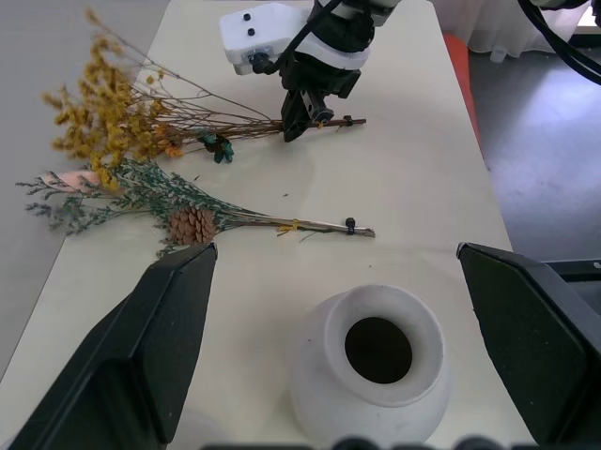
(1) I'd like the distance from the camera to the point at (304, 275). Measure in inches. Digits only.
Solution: 12.1
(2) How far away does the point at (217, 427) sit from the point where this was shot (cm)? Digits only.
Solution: 24.9
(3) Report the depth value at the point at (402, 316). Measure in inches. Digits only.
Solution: 6.2
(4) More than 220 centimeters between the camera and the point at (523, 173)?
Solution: nope
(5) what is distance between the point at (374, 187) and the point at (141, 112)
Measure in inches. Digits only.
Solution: 9.1
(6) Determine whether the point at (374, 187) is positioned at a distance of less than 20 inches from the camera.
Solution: yep
